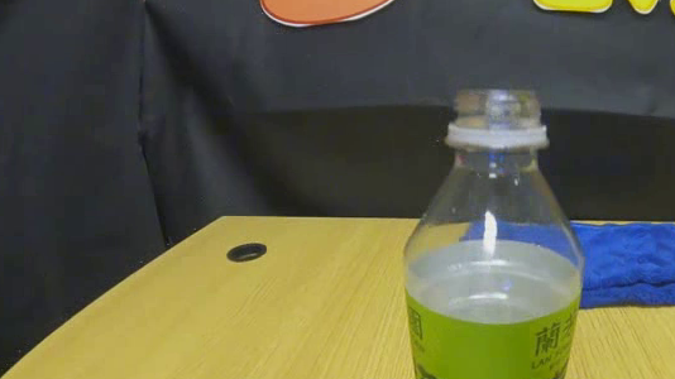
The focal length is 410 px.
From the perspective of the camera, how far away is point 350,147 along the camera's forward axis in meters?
0.55

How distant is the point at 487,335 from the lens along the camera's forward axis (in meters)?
0.09

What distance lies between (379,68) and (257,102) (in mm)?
196

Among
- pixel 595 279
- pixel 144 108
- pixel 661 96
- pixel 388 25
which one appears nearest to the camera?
pixel 595 279

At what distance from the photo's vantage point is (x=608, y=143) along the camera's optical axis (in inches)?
15.92

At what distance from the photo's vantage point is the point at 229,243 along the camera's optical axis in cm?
54.1

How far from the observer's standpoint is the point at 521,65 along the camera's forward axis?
427mm

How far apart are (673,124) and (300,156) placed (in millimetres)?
506

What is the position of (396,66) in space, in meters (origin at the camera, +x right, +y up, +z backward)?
(0.066, 0.180, -0.494)

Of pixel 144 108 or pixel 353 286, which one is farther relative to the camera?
pixel 144 108

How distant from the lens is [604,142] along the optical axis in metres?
0.41

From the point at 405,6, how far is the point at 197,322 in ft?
1.54

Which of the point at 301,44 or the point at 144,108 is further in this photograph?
the point at 144,108

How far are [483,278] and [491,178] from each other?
0.098 ft

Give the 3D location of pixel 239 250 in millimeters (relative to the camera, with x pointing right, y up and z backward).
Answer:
(-130, -84, -509)

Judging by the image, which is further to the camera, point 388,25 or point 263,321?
point 388,25

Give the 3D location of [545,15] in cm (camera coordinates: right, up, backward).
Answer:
(22.8, 25.1, -40.3)

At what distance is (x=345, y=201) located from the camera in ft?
1.89

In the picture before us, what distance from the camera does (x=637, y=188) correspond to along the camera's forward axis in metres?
0.41

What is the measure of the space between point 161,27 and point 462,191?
74.4 cm

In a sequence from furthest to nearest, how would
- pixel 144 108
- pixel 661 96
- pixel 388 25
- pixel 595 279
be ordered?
pixel 144 108
pixel 388 25
pixel 661 96
pixel 595 279

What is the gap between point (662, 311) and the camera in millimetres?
223
